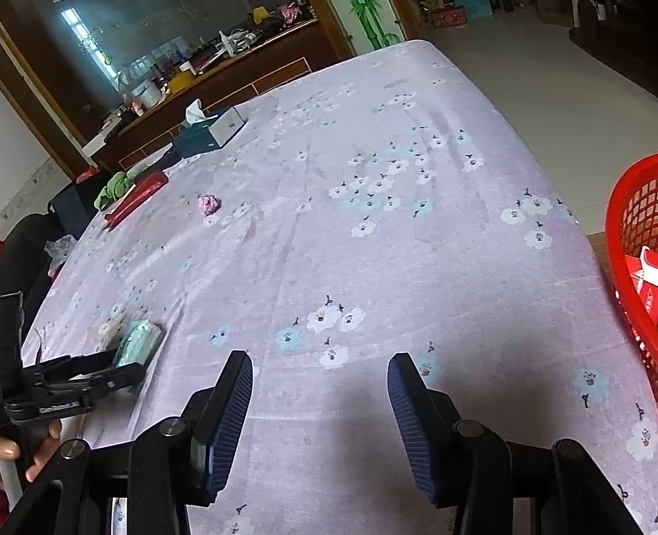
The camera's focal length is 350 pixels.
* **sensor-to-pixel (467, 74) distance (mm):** 2096
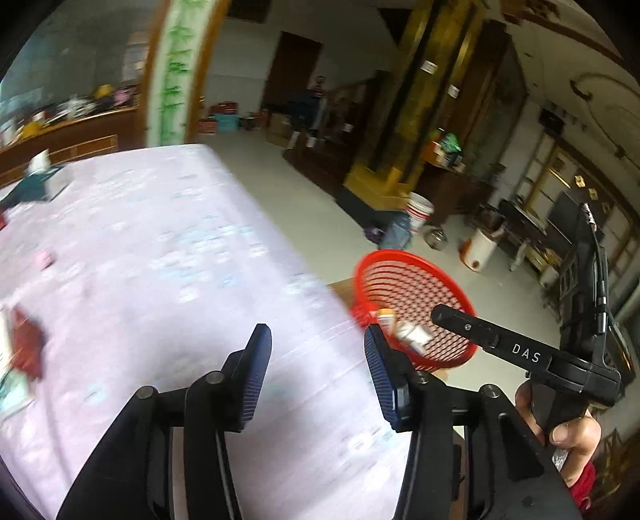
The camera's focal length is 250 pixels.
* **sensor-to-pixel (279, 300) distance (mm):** 271
